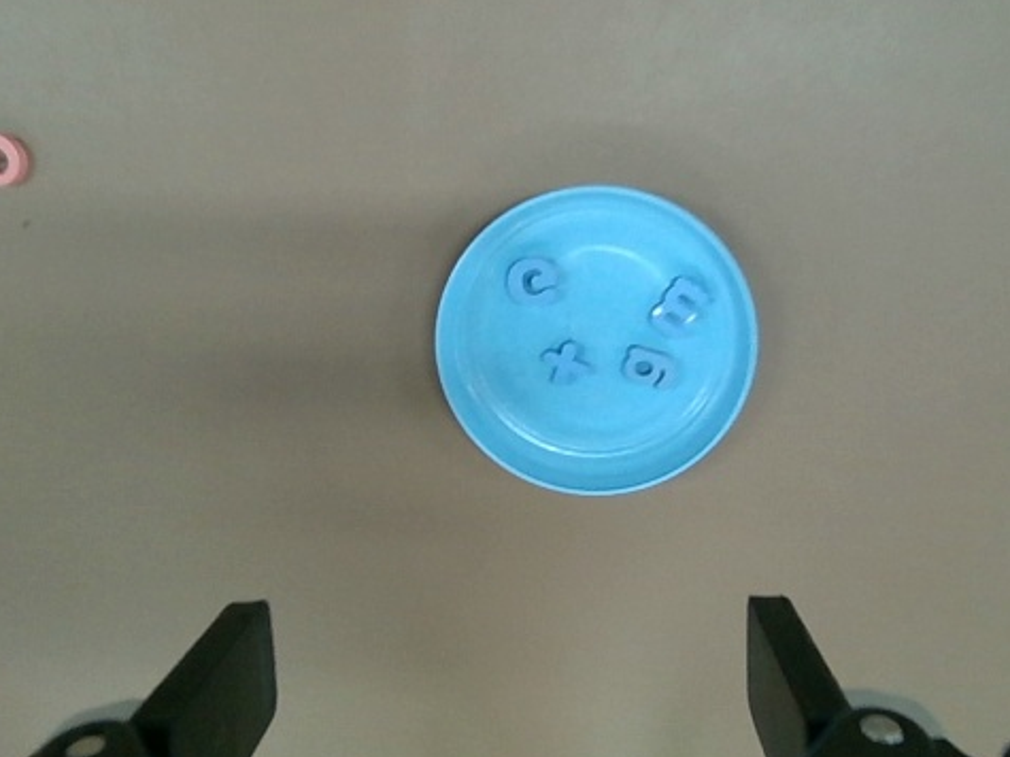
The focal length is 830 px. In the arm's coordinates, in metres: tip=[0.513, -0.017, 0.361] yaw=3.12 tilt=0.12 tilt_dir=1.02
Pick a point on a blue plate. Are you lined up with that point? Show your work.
Blue plate: at (594, 320)
Where the gripper would land: (577, 280)
Error right in the picture ~ 0.011 m
Error up in the picture ~ -0.026 m
Picture right, in the arm's axes = (cos(yaw), sin(yaw)) = (cos(3.12), sin(3.12)) = (-1.000, 0.022)
Picture up, in the arm's axes = (-sin(yaw), cos(yaw)) = (-0.022, -1.000)
Move = error right * picture right + error up * picture up = 0.011 * (-1.000, 0.022) + (-0.026) * (-0.022, -1.000) = (-0.010, 0.026) m
New position = tip + move = (0.513, -0.017) + (-0.010, 0.026) = (0.503, 0.009) m
Length of the move = sqrt((-0.010)**2 + 0.026**2) = 0.028 m
Lined up (within 0.02 m)? 0.028 >= 0.02, so no
